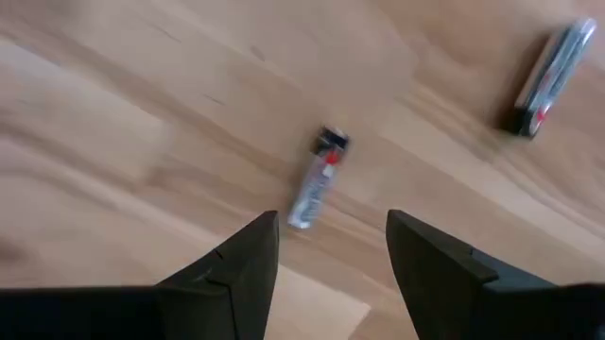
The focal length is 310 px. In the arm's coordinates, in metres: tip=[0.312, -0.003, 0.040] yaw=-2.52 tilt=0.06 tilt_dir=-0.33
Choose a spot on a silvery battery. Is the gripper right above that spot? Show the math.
Silvery battery: at (568, 42)
Where the gripper would land: (332, 179)
Error right in the image ~ 0.102 m
Error up in the image ~ 0.063 m
Image right, in the arm's axes = (cos(yaw), sin(yaw)) = (cos(-2.52), sin(-2.52)) = (-0.813, -0.582)
Image up, in the arm's axes = (-sin(yaw), cos(yaw)) = (0.582, -0.813)
Move = error right * image right + error up * image up = 0.102 * (-0.813, -0.582) + 0.063 * (0.582, -0.813) = (-0.046, -0.111) m
New position = tip + move = (0.312, -0.003) + (-0.046, -0.111) = (0.266, -0.114) m
Length of the move = sqrt((-0.046)**2 + (-0.111)**2) = 0.120 m
Lined up (within 0.02 m)? 0.120 >= 0.02, so no
